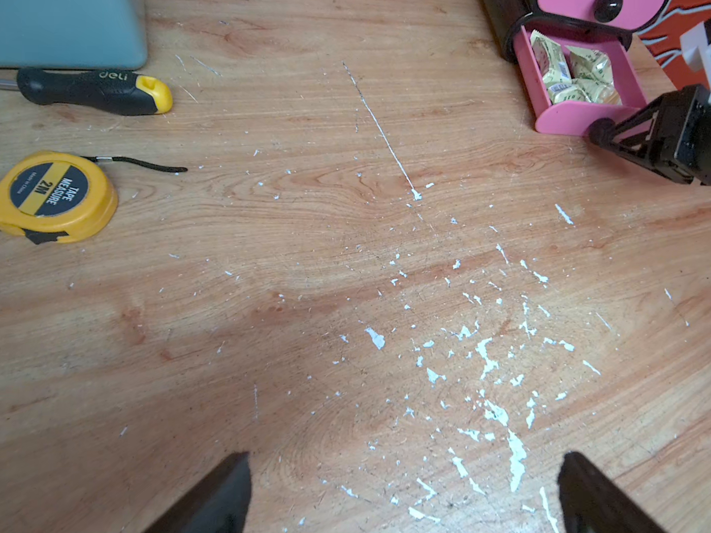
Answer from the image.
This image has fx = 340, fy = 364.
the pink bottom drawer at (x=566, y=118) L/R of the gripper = right
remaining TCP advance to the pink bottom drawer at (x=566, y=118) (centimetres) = 38.8
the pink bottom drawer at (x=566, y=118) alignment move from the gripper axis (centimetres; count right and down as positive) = [20.2, -6.0]
